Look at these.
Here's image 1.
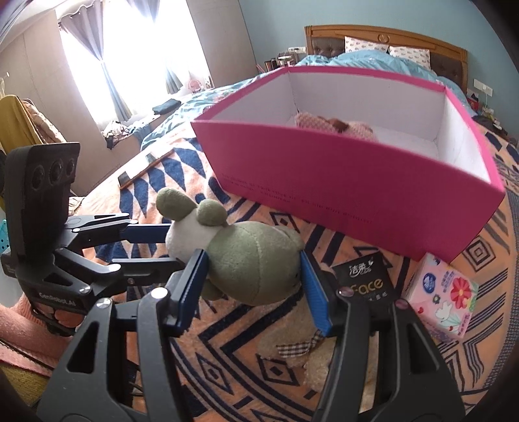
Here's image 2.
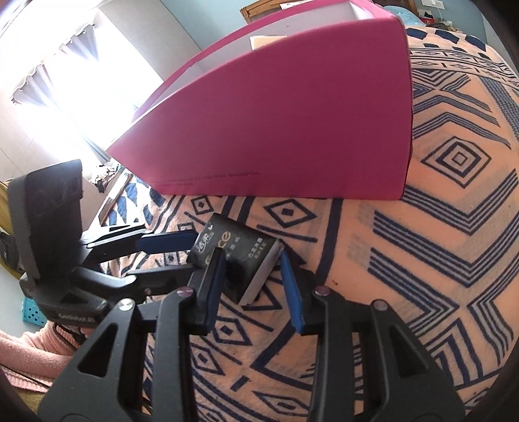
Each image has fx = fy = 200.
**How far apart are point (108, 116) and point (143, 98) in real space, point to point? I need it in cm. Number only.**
54.0

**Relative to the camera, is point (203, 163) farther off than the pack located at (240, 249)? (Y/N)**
Y

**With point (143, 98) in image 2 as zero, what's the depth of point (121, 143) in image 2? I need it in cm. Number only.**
-193.1

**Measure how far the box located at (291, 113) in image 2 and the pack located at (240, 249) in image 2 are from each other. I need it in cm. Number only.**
8.7

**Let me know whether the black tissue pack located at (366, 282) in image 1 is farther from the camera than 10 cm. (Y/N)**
Y

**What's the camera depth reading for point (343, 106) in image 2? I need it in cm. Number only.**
6.8

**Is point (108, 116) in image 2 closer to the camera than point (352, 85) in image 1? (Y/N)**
N

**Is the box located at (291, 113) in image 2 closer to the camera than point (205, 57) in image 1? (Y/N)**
Y

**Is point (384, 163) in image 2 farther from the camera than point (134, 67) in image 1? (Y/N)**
N

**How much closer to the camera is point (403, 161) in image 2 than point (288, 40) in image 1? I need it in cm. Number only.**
177.2

